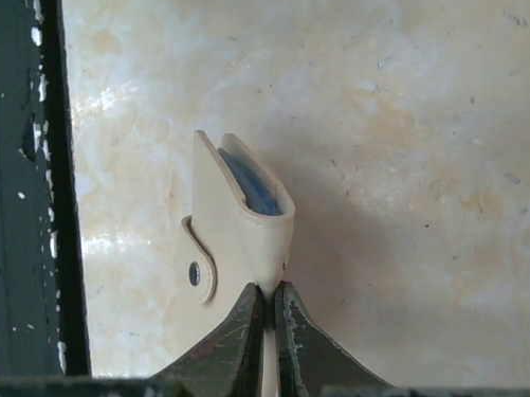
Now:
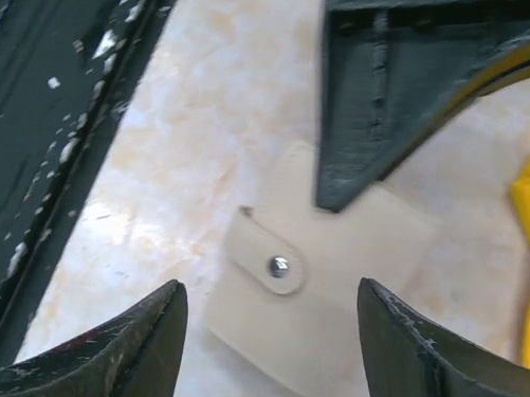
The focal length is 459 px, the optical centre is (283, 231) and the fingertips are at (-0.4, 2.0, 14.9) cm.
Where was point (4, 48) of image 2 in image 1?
out of view
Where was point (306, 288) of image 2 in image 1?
[216, 293]
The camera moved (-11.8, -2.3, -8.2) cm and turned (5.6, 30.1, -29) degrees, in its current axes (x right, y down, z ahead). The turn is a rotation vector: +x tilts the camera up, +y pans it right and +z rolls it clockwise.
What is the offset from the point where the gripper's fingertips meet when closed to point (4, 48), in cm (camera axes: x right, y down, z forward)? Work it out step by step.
Same point in image 1: out of view, so can't triangulate
Depth by eye ≈ 24.7 cm
Right of the camera ≈ -15.2 cm
Down from the camera ≈ -10.0 cm
From the fingertips = (right, down, depth) - fingertips = (-15.2, -10.0, 24.7) - (-0.4, 2.0, 14.9) = (-14.8, -12.0, 9.8) cm
Would closing now pinch that exact spot? no
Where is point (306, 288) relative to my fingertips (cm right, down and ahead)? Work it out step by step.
Same point in image 1: (216, 293)
Lens distortion: small
Without the rotation = (216, 293) rotated by (-5.6, -30.1, 29) degrees = (-118, 236)
Disparity in x = -118 - 306 = -424 px
Pixels from centre = -118 - 283 = -401 px
Depth = (focal length · move right - pixels from centre · move ahead) / disparity = (459 · (-11.8) - (-401) · (-8.2)) / (-424) = (-5416.2 - 3288.2) / (-424) = -8704.4 / (-424) = 20.5 cm
Right of the camera = (x - centre x) · depth / focal length = (306 - 283) · 20.5 / 459 = 1.0 cm
Down from the camera = (y - centre y) · depth / focal length = (288 - 231) · 20.5 / 459 = 2.5 cm
From the fingertips = (right, down, depth) - fingertips = (1.0, 2.5, 20.5) - (-0.4, 2.0, 14.9) = (1.4, 0.5, 5.6) cm
Would closing now pinch that exact spot? no
